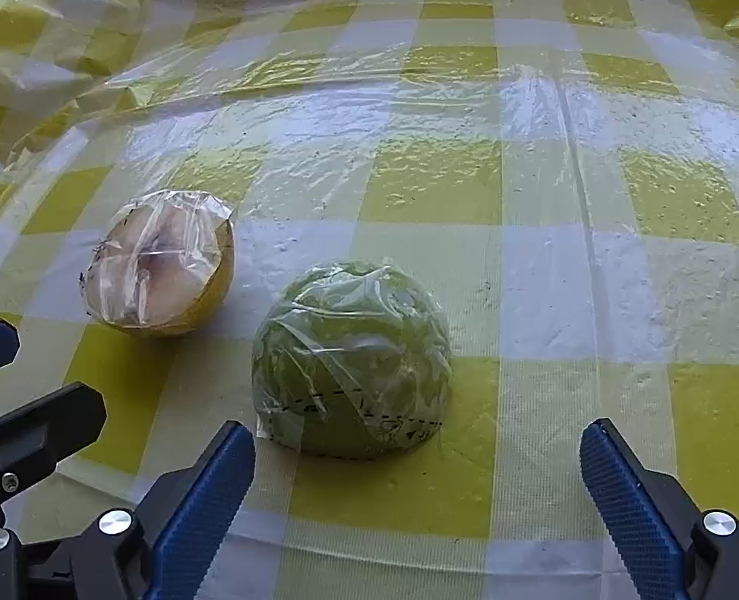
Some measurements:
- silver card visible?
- No.
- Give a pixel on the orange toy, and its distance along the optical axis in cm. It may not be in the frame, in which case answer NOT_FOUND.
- NOT_FOUND
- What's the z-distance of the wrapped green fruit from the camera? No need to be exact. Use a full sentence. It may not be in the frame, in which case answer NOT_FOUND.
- The distance between the lens and the wrapped green fruit is 11 centimetres.
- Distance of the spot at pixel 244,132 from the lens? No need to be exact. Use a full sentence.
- From the lens, the spot at pixel 244,132 is about 24 centimetres away.
